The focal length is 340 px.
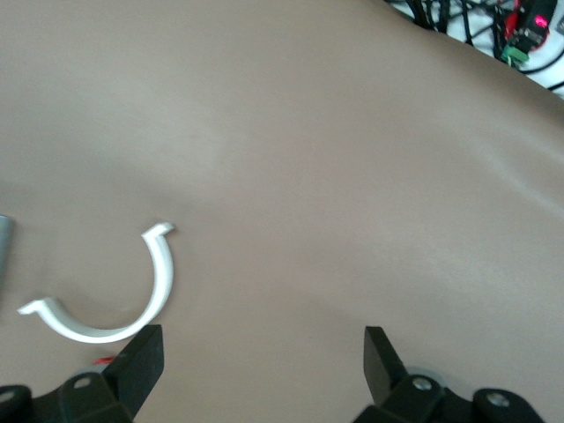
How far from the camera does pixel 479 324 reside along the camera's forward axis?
0.413 metres

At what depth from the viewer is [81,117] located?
0.405 metres

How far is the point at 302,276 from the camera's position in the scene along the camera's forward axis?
41.2cm

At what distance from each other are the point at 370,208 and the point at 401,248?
61 mm

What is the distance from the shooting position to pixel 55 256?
41.4cm

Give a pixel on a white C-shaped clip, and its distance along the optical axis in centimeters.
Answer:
[161,286], 39.2 centimeters

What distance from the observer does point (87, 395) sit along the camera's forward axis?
0.098 metres

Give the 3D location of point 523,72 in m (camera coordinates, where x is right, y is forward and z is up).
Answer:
(0.280, 0.399, 0.168)

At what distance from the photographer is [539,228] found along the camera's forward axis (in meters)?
0.407

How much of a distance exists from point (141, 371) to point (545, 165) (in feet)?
1.539

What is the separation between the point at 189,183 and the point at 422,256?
29.3 cm

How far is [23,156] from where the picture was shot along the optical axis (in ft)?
1.338

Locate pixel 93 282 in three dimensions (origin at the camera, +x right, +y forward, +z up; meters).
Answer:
(-0.234, 0.415, -0.082)

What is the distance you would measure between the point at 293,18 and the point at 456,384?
0.485 metres

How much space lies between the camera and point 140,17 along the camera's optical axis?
15.72 inches
